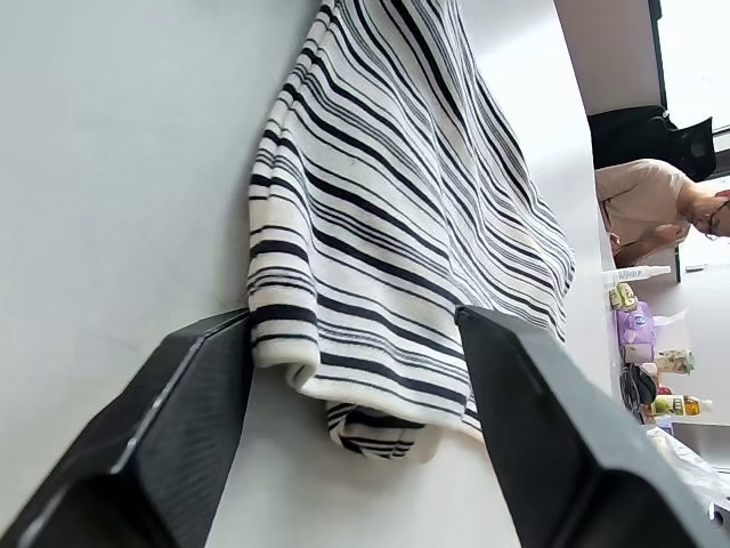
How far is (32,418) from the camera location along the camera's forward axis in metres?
0.067

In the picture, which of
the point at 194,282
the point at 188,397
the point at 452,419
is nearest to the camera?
the point at 188,397

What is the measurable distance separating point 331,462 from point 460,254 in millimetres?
123

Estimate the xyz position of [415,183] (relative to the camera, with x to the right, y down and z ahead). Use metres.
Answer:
(0.021, -0.046, 0.141)

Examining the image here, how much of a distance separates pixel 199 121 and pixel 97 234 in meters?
0.042

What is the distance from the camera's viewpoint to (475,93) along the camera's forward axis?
201mm

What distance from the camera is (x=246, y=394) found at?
86mm

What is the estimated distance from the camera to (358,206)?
12.3 centimetres

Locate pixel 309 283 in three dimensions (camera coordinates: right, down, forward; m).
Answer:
(-0.014, -0.003, 0.093)

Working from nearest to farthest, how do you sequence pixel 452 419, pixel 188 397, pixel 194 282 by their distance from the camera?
pixel 188 397, pixel 194 282, pixel 452 419

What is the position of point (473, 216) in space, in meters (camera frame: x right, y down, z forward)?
(0.064, -0.046, 0.201)

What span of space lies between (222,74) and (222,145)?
24 mm

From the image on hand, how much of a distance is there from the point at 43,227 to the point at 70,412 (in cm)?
3.9

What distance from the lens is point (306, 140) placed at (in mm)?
118

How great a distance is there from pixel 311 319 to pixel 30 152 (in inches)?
2.74

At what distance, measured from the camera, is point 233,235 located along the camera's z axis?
9.7cm

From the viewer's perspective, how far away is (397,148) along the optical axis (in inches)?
5.42

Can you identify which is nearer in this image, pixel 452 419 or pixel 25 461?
pixel 25 461

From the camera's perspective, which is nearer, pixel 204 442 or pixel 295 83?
pixel 204 442

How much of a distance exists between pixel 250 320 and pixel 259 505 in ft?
0.161

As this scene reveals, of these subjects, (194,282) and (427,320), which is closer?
(194,282)

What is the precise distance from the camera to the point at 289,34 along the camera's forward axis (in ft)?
0.420

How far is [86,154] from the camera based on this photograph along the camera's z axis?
3.10 inches
